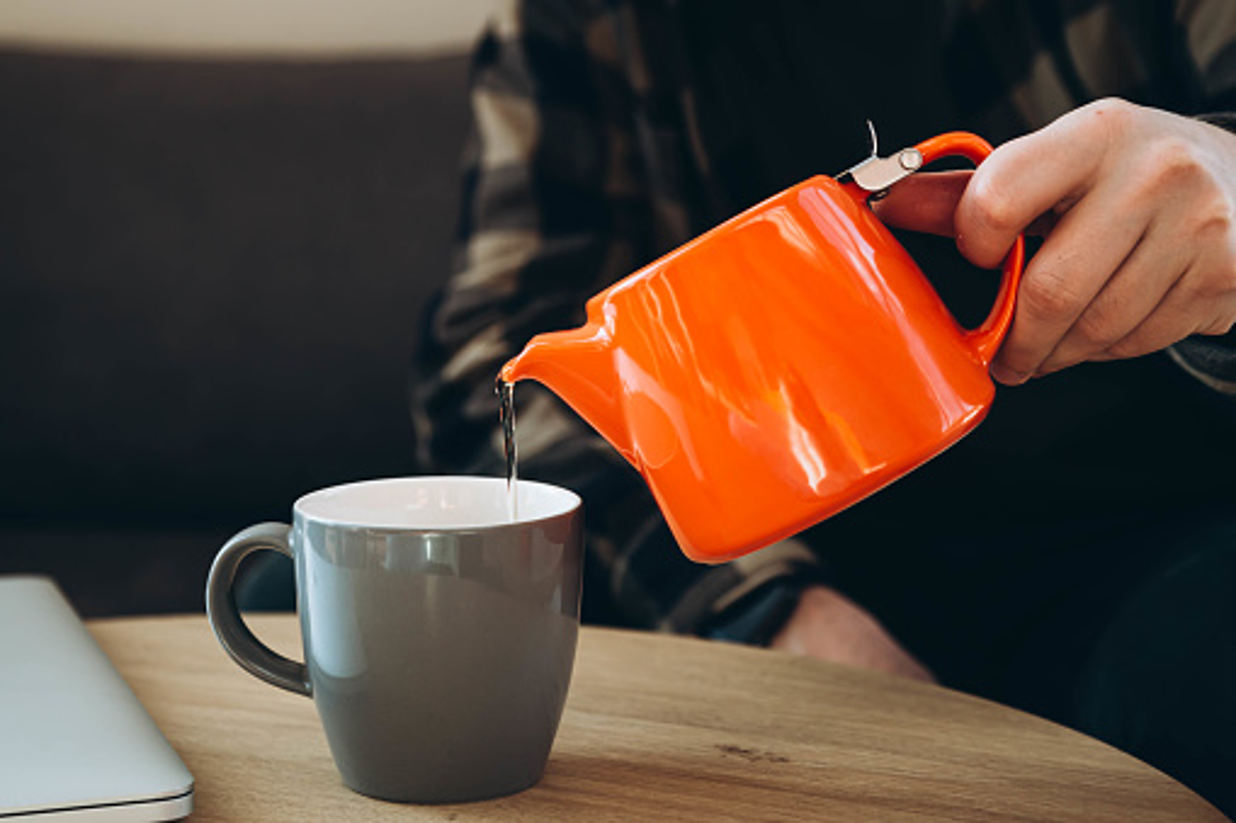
the mug rim distance from lens: 589 mm
sensor-to-gray mug distance: 596 mm
real distance the mug rim at pixel [455, 528] to the orange teapot at pixel [778, 362]: 110 mm
the gray mug at pixel [426, 629] to the point at [1079, 224] straight line: 239 mm
the point at [957, 358] z-depth: 622 mm
